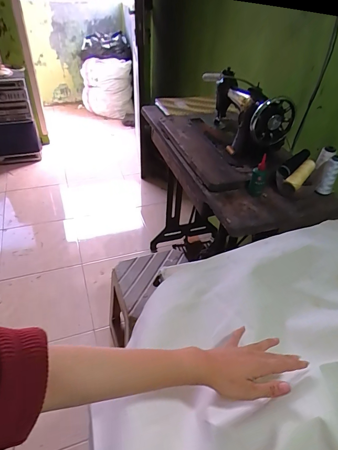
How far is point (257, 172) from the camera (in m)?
0.837
